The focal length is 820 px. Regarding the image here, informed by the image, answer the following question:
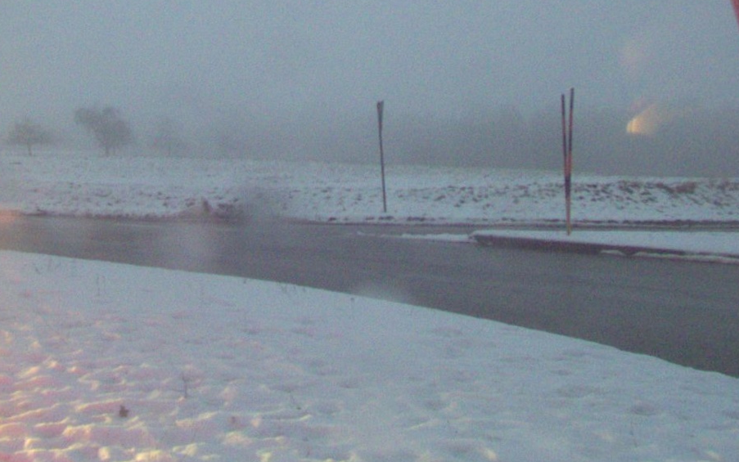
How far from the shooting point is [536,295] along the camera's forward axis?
8.92m

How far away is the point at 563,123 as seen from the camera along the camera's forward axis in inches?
538

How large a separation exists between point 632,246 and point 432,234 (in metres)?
4.58

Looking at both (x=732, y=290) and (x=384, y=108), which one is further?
(x=384, y=108)

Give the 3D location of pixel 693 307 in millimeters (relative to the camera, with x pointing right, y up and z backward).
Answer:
(3003, -671, -8401)

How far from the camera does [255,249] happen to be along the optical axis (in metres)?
12.6

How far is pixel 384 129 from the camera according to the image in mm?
21114

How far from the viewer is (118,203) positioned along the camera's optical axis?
2358cm

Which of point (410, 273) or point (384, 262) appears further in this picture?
point (384, 262)

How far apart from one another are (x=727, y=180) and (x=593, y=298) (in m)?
27.0

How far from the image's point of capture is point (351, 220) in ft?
65.4

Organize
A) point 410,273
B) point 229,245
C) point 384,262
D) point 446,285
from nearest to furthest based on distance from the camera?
point 446,285 < point 410,273 < point 384,262 < point 229,245

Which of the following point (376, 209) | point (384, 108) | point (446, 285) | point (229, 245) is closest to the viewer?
point (446, 285)

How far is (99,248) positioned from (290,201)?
35.6 feet

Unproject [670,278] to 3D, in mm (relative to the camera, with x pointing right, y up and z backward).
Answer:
(3415, -501, -10225)

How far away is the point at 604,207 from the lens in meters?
25.4

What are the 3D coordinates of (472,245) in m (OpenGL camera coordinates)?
(1.62, -0.21, -13.72)

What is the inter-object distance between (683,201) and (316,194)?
1244 cm

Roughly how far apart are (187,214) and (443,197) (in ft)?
25.7

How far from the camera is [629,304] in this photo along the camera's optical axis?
8.53m

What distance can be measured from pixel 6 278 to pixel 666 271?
310 inches

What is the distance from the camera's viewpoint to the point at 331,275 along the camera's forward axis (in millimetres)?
10063

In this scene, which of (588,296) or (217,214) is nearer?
(588,296)
